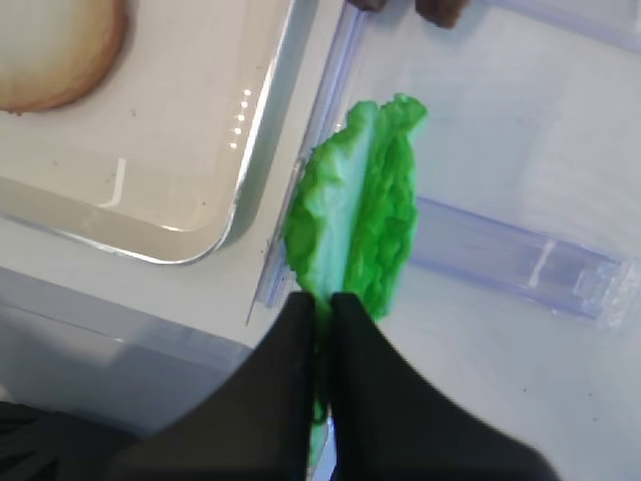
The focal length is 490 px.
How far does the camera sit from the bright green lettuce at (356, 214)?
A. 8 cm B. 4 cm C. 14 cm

C

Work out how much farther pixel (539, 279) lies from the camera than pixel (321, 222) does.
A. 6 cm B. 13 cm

B

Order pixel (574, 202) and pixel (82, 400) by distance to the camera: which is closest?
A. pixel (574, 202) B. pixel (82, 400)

A

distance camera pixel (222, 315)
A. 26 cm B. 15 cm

A

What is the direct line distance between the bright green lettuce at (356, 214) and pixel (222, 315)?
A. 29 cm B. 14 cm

B

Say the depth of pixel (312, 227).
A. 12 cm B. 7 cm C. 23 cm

A

